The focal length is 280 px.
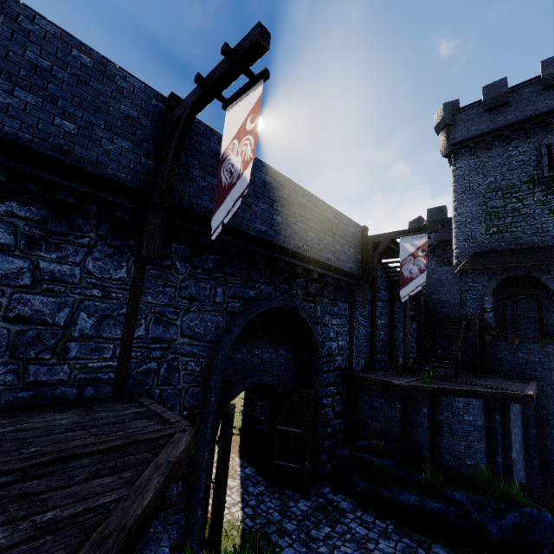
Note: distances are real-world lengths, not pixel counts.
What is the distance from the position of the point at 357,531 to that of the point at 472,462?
17.3ft

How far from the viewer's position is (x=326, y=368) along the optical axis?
1162 cm

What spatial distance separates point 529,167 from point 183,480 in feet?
80.6

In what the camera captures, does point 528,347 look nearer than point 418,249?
No

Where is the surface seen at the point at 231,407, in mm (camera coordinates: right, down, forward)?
(-1271, 3645, 7750)

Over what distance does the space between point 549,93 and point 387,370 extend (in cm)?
2017

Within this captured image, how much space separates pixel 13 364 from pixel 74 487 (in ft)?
10.8

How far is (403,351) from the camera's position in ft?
43.4

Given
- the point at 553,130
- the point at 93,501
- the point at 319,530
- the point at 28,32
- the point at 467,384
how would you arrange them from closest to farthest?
the point at 93,501, the point at 28,32, the point at 319,530, the point at 467,384, the point at 553,130

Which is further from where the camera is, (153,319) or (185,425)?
(153,319)

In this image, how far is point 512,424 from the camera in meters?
11.6

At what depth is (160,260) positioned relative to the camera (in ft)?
22.5

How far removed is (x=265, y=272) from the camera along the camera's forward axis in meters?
9.40

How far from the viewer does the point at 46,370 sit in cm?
515

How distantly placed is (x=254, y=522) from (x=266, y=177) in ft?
34.7

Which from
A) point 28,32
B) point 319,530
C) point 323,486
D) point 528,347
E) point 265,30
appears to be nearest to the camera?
point 265,30

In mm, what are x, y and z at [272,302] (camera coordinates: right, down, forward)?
(-158, 849, 9211)

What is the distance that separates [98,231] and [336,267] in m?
8.54

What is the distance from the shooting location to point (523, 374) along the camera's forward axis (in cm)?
1608

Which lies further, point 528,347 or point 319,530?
point 528,347

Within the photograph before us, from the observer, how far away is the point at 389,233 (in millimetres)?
12570

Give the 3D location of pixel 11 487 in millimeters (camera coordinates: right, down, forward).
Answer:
(-2632, 2091, 2748)

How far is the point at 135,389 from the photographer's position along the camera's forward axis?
6.26 m
